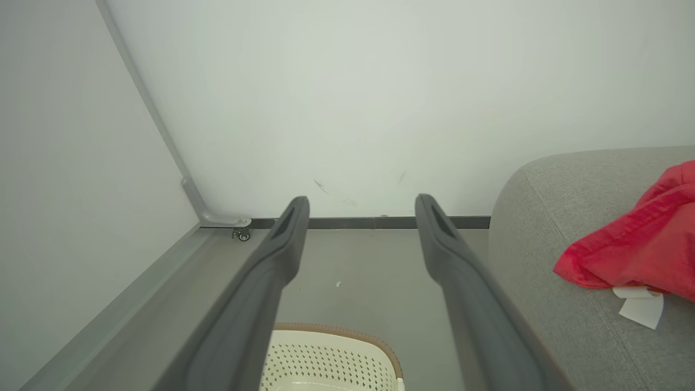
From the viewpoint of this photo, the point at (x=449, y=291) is 3 inches away.
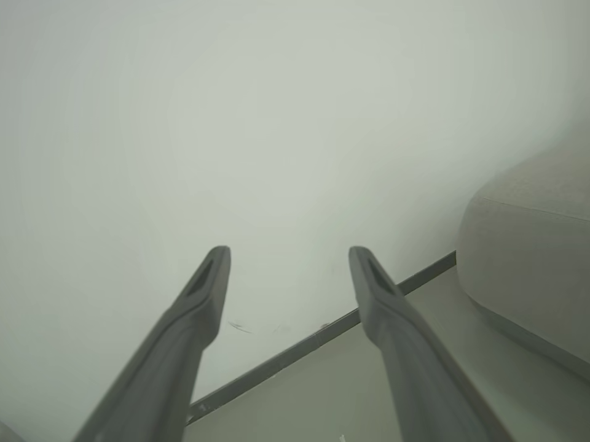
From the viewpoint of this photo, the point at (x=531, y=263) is 18 inches away.
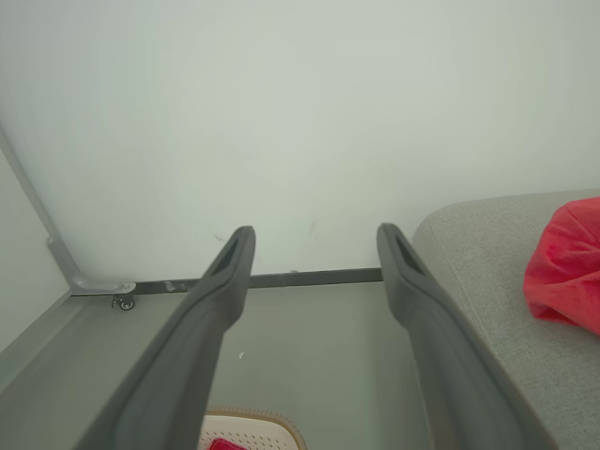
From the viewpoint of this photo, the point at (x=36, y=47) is 25 inches away.
